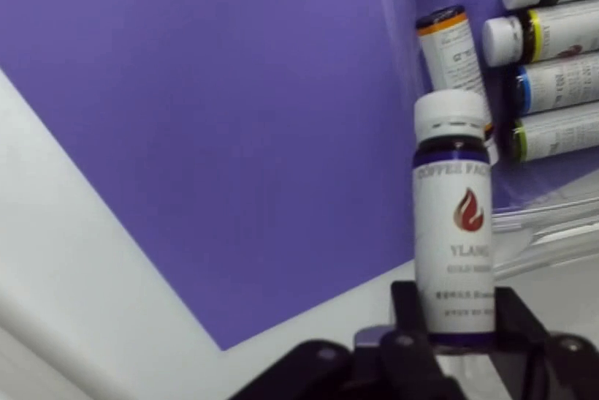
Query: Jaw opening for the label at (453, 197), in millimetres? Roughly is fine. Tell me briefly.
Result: Around 24 millimetres, I'd say.
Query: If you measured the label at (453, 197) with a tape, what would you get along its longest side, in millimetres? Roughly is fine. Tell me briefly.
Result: About 56 millimetres, I think.
